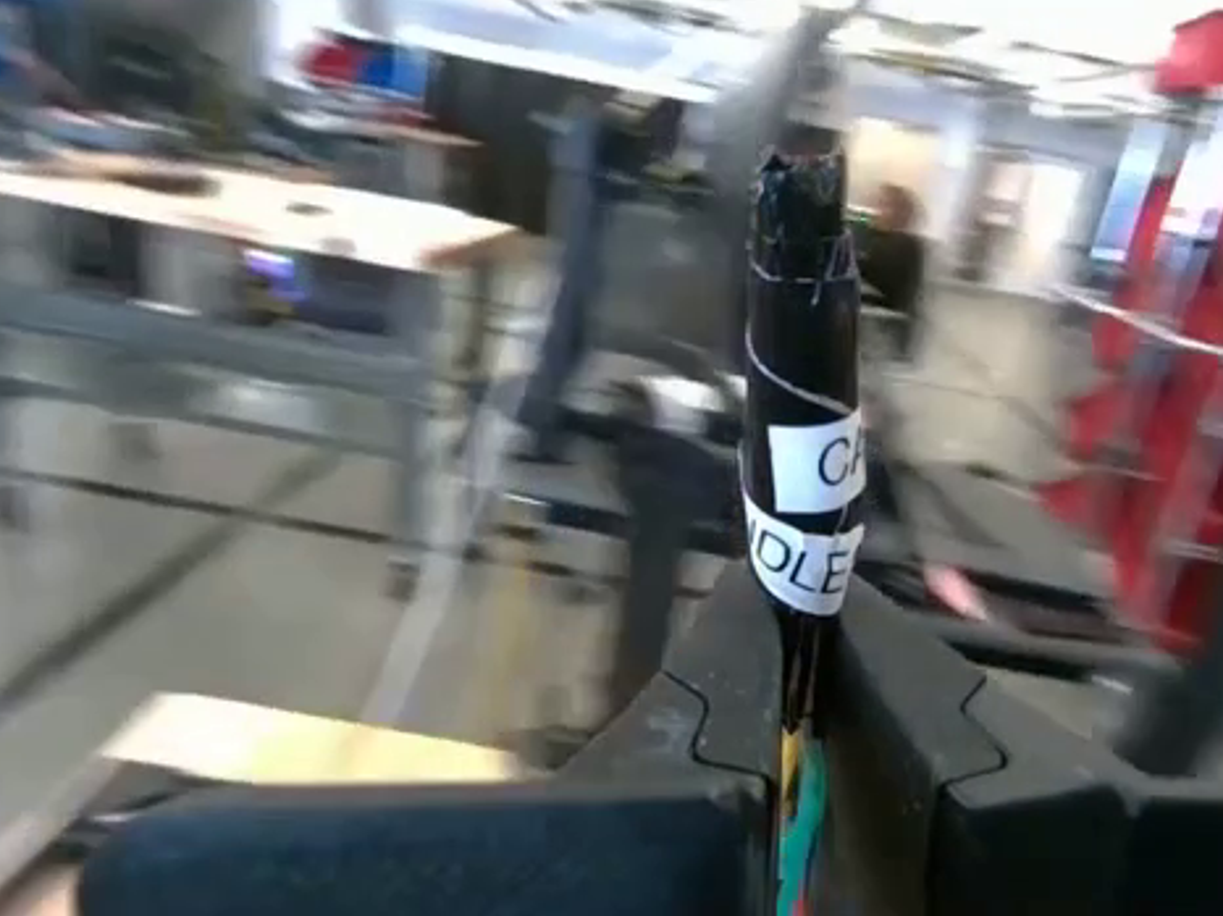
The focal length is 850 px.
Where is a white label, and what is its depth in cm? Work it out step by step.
Location: (804, 562)
Endpoints: (750, 548), (852, 573)
Size in the image = sqrt((852 - 750)^2 + (573 - 548)^2) = 105 px
True size: about 1.1 cm
Depth = focal length * true size / size in the image = 850 * 1.1 / 105 = 8.9 cm
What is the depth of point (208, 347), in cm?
223.7
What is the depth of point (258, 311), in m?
2.399
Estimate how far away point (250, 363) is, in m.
2.237
